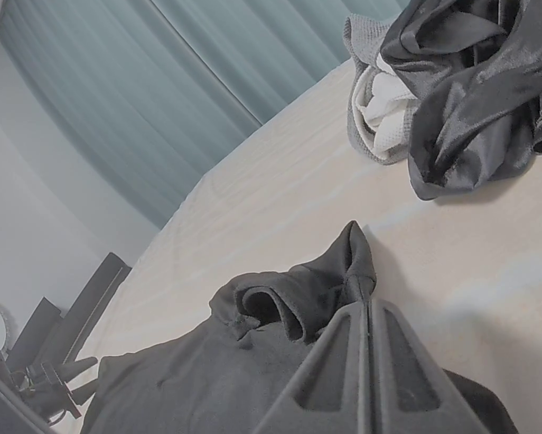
estimated 3D distance, point (374,66) to point (436,81) - 6.8 cm
3D distance between point (182,2) and point (441,247) - 170.6 cm
closer: point (182,2) or point (441,247) - point (441,247)
